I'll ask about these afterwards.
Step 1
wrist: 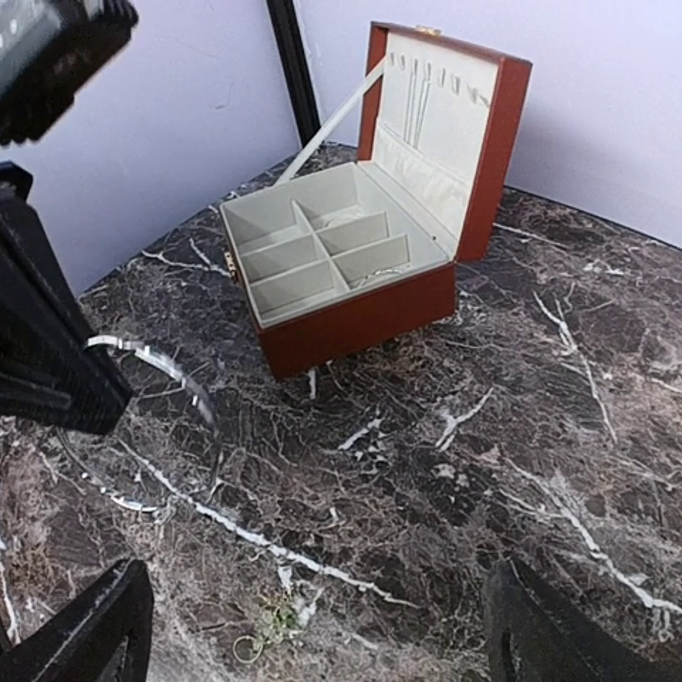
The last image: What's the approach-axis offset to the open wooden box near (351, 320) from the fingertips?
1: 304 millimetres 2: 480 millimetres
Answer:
1
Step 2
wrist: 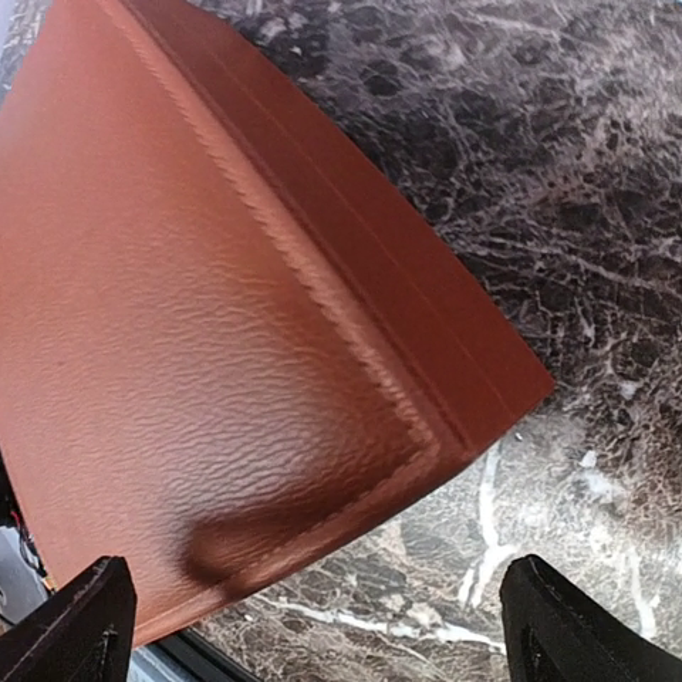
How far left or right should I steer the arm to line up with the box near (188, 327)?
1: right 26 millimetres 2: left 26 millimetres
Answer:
2
